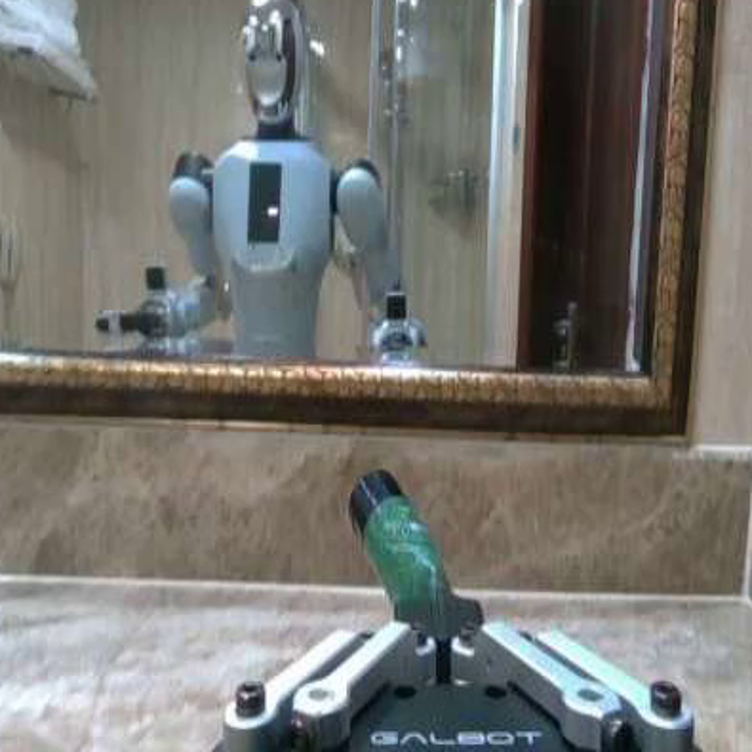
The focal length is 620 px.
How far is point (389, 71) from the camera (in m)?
0.534
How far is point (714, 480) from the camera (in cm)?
65.8
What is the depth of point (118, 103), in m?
0.529
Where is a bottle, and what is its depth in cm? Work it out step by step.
Location: (404, 551)
Edges: (375, 570), (434, 543)
Span in pixels = sqrt((434 - 375)^2 + (570 - 543)^2) = 65 px
Actual span: about 2.6 cm
Depth = focal length * actual span / span in pixels = 620 * 2.6 / 65 = 24.8 cm
